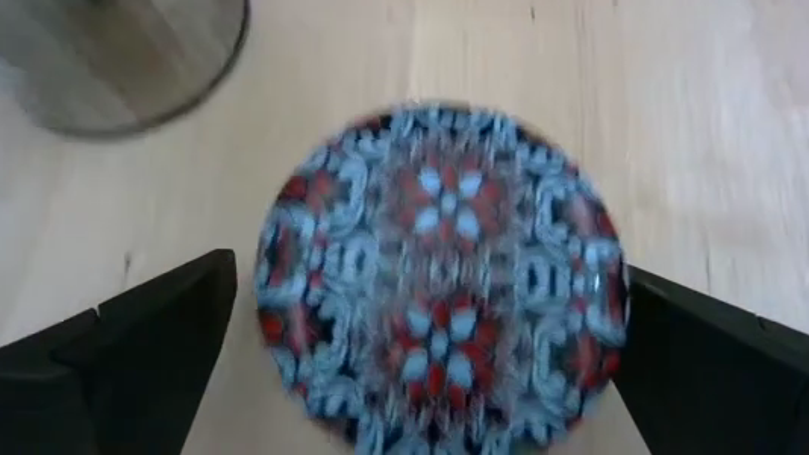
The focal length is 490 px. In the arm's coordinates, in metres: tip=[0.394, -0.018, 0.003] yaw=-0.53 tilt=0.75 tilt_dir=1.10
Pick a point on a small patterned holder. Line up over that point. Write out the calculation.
Small patterned holder: at (443, 281)
Spot straight below the gripper: (404, 273)
Offset right in the picture: about 0.005 m
Offset up in the picture: about -0.009 m
Picture right, in the arm's axes = (cos(yaw), sin(yaw)) = (cos(-0.53), sin(-0.53)) = (0.863, -0.506)
Picture up, in the arm's axes = (-sin(yaw), cos(yaw)) = (0.506, 0.863)
Move = offset right * picture right + offset up * picture up = 0.005 * (0.863, -0.506) + (-0.009) * (0.506, 0.863) = (0.000, -0.010) m
Goal = tip + move = (0.394, -0.018) + (0.000, -0.010) = (0.394, -0.028) m
Length of the move = sqrt(0.000^2 + (-0.010)^2) = 0.010 m
Already lined up (within 0.02 m)? 0.010 < 0.02, so yes
